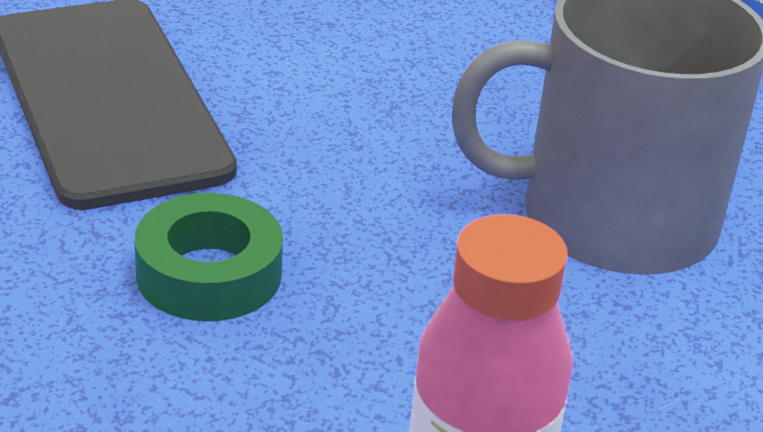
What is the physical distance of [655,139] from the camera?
0.55m

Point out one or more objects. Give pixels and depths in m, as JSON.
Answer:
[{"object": "mug", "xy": [630, 127], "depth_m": 0.550}, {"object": "phone", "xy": [111, 105], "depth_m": 0.649}]

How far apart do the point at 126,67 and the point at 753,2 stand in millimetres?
306

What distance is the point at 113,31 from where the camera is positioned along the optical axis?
0.70 meters

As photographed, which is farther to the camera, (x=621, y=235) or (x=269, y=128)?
(x=269, y=128)

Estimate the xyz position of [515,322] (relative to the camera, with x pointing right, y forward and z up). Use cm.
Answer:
(3.6, 39.2, -2.9)

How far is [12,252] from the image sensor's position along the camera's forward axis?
1.883ft

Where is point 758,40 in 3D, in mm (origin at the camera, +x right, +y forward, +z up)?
(148, 570, 69)

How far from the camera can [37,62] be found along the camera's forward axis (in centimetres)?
67.4

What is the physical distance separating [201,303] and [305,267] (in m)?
0.05

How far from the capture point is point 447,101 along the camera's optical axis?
0.69 meters

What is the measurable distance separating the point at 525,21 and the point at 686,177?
0.706 feet

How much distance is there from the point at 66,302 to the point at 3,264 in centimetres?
3.5

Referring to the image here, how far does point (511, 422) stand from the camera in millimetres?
402

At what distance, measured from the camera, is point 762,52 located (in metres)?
0.55

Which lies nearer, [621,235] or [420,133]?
[621,235]

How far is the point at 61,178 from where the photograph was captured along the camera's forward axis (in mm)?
602
